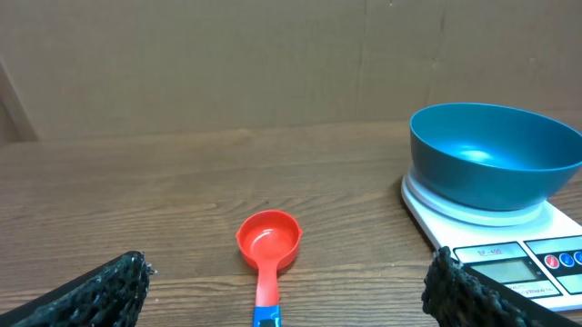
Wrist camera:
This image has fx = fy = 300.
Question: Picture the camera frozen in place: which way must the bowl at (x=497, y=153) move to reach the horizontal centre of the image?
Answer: left

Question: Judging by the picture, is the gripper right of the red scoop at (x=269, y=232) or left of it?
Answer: right

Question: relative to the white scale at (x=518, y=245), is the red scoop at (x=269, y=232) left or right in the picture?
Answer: left

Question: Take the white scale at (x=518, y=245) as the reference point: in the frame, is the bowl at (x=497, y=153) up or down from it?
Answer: up

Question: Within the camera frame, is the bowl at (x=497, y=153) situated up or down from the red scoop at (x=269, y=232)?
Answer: up

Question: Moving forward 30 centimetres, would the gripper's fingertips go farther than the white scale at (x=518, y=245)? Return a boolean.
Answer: true

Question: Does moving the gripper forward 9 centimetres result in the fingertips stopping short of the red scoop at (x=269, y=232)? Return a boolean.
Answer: true

